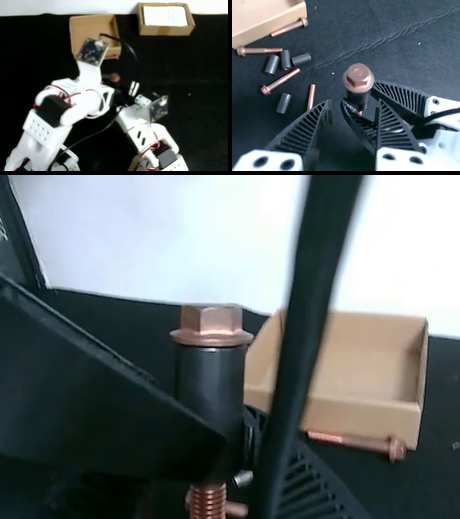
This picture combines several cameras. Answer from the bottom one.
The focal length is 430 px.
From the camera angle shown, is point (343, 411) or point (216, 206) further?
point (216, 206)

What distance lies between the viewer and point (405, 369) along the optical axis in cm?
42.2

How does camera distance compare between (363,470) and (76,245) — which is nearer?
(363,470)

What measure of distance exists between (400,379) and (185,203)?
31.6 centimetres

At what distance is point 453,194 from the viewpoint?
0.41m

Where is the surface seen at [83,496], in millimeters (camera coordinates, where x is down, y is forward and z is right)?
(30, 87, -29)

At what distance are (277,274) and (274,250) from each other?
3.0 cm

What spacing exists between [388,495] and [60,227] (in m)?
0.57

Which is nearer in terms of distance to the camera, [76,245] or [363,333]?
[363,333]

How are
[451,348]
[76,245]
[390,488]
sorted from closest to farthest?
1. [390,488]
2. [451,348]
3. [76,245]

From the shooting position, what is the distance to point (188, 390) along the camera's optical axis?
0.11m

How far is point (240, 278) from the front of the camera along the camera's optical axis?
54.3 cm

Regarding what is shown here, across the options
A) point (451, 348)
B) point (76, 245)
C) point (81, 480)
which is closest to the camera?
point (81, 480)

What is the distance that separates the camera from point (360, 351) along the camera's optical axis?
1.514 ft

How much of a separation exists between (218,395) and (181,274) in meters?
0.49

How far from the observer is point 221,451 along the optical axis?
107 mm

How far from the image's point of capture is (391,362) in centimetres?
43.8

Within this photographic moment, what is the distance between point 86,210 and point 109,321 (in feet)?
0.52

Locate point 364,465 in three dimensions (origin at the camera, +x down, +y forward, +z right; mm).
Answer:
(86, 322, 98)

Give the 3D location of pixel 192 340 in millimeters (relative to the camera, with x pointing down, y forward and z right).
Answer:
(-1, 103, -9)

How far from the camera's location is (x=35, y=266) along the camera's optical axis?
2.282 feet

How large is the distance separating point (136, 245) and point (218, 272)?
127 millimetres

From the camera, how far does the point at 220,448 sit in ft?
0.35
